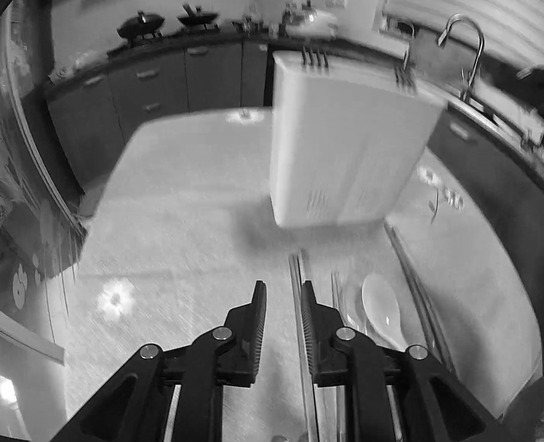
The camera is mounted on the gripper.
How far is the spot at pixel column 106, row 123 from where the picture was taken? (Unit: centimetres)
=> 107.4
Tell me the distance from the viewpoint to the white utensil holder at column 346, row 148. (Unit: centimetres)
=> 17.4
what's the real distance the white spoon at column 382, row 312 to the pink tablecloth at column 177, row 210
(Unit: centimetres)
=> 23.6
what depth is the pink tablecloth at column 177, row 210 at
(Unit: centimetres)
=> 25.5
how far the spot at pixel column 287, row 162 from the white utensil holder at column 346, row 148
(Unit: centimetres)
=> 4.8
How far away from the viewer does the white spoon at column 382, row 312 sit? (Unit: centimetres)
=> 18.0
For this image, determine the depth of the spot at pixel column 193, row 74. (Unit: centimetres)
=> 123.1
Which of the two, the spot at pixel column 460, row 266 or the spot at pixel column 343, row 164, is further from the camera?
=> spot at pixel column 460, row 266
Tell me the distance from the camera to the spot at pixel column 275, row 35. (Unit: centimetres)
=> 122.5
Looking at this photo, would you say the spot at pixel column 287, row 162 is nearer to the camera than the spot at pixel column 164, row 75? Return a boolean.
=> True
